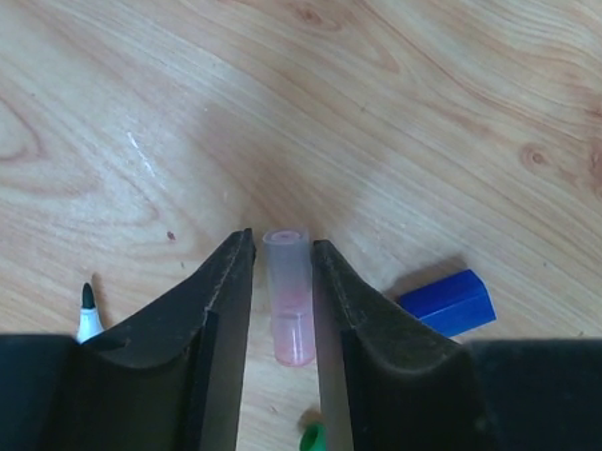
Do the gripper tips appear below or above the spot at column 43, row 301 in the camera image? The gripper tips appear above the spot at column 43, row 301 in the camera image.
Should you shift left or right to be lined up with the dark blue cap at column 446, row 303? I'd say right.
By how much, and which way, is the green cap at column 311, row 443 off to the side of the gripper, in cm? 1.1 cm right, roughly.
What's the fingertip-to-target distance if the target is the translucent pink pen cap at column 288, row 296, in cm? It measures 1.7 cm.
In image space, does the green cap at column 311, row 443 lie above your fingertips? No.
